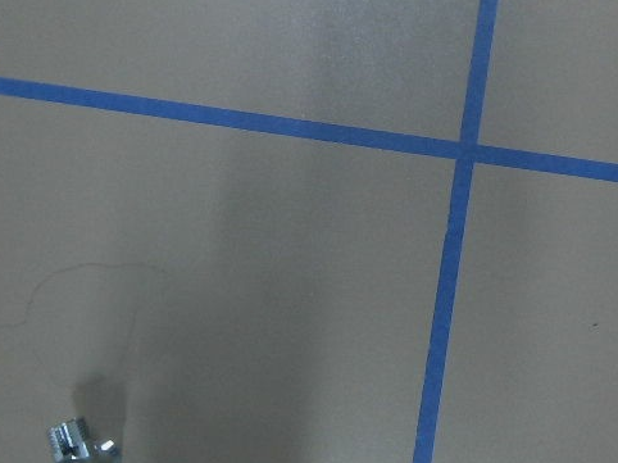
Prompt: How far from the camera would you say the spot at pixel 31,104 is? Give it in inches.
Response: 13.5 inches

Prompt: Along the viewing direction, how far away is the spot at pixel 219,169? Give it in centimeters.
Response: 33.5 centimeters

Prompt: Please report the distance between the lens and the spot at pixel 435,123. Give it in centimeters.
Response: 33.2 centimeters

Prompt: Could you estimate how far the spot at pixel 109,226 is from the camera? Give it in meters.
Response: 0.335 meters

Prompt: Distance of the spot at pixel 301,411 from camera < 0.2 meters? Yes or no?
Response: No

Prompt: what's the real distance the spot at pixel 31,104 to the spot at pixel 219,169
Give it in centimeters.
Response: 11.6 centimeters

